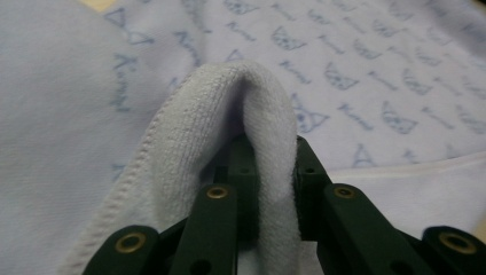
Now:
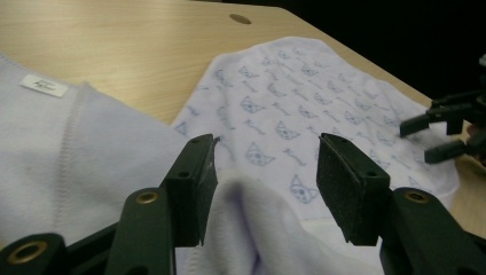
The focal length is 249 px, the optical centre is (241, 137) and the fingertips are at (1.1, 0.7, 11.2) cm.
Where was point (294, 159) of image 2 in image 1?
[293, 75]
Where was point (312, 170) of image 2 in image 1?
[318, 90]
